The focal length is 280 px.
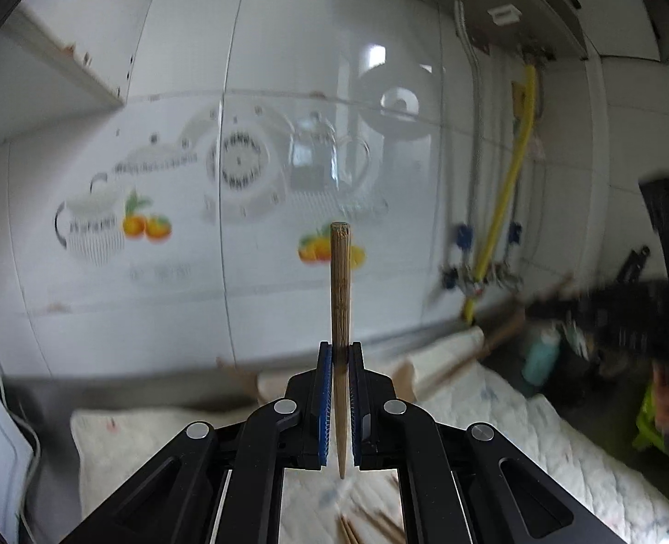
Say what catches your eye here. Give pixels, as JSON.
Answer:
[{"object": "chopstick", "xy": [340, 285]}]

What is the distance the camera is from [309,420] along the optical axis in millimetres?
75

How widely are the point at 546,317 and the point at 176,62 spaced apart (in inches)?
17.47

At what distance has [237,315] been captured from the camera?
35.9 centimetres

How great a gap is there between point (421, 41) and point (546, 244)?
50.8cm

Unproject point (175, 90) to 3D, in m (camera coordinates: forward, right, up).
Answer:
(0.241, -0.185, 0.210)

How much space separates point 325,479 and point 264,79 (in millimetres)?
513

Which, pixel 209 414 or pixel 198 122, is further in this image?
pixel 209 414

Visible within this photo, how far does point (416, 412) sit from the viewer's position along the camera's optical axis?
0.243 feet

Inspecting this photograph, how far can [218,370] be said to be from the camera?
0.361 m

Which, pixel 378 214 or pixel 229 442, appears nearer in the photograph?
pixel 229 442

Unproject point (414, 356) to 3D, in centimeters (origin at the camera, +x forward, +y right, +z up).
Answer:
(46.7, 13.9, -14.6)

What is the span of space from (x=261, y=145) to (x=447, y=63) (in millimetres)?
351

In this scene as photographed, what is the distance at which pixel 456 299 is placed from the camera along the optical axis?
527mm

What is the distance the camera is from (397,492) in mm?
283

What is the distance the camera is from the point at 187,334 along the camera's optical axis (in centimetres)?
33.7

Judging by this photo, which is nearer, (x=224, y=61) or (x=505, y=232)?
(x=224, y=61)

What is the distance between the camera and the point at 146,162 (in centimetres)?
25.6
